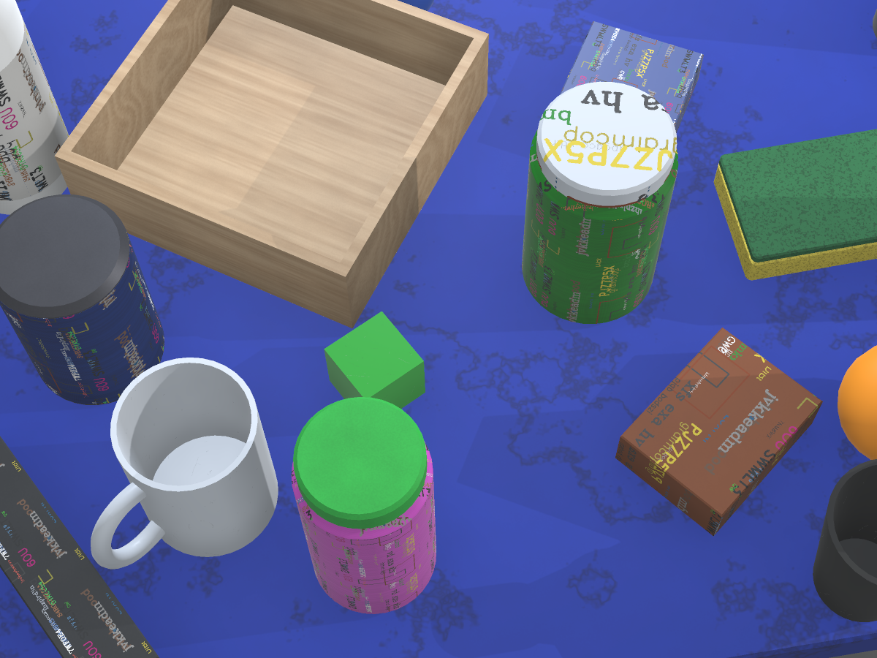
the jar located at (366, 504)-to-point at (517, 188) depth gap: 0.242 meters
depth at the point at (418, 565): 0.731 meters
camera depth of the point at (544, 166): 0.746 meters
depth to the mug located at (184, 447): 0.813 meters
depth to the point at (74, 556): 0.740 meters
the can located at (77, 297) depth estimate: 0.736 meters
camera-to-point at (860, 120) distance: 0.917 meters
